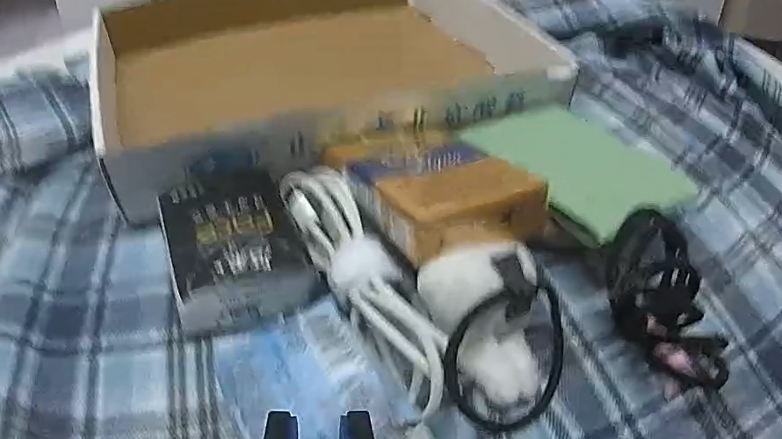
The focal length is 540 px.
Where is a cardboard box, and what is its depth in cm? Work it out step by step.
Pixel: (431, 192)
Endpoints: (362, 209), (531, 174)
Span in pixels = sqrt((531 - 362)^2 + (209 - 174)^2) = 173 px
Actual span ≈ 6.2 cm
Distance = focal length * actual span / span in pixels = 540 * 6.2 / 173 = 19.4 cm
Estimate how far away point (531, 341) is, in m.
0.183
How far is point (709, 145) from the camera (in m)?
0.264
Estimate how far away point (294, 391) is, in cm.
16.1
